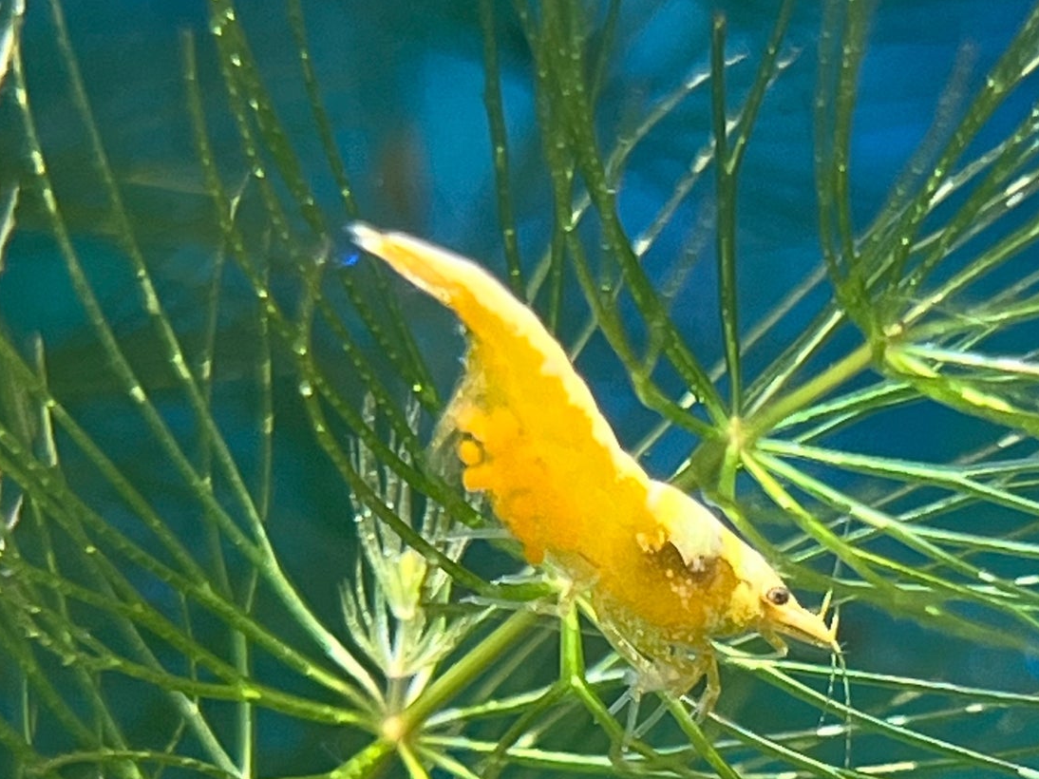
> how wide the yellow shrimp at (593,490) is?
5 millimeters
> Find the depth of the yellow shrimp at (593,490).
69 millimeters
